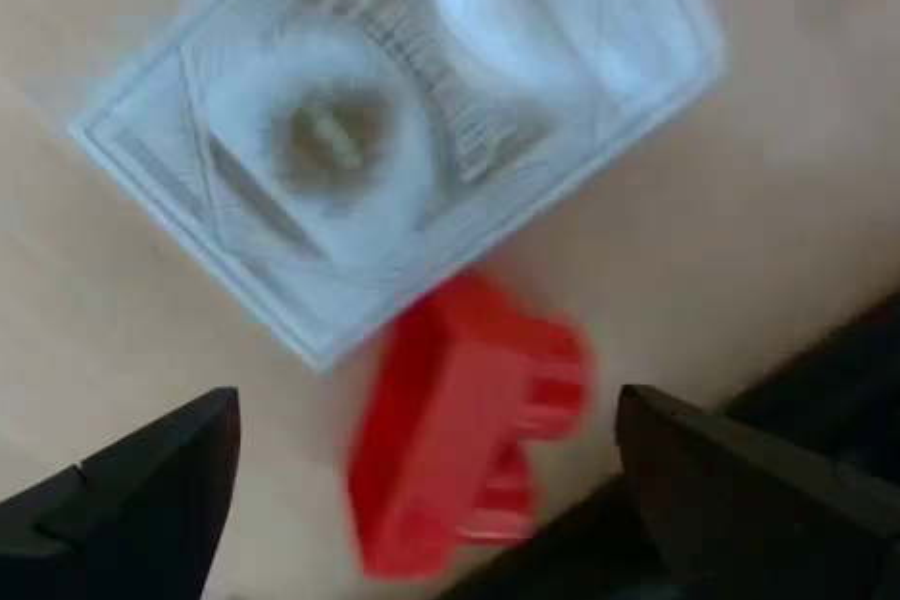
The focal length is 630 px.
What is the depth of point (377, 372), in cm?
15.3
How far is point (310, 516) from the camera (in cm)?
17.3
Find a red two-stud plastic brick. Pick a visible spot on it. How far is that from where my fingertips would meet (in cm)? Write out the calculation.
Where the fingertips would meet: at (426, 409), depth ~ 10.9 cm
Red two-stud plastic brick: at (485, 366), depth ~ 13.0 cm
Ahead = object depth - fingertip depth = 13.0 - 10.9 = 2.1 cm
Right of the fingertips ~ 1.4 cm
Down from the fingertips ~ -0.5 cm
Total distance = sqrt(ahead**2 + right**2 + down**2) = sqrt(2.1**2 + 1.4**2 + (-0.5)**2) = 2.6 cm
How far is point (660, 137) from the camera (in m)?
0.131
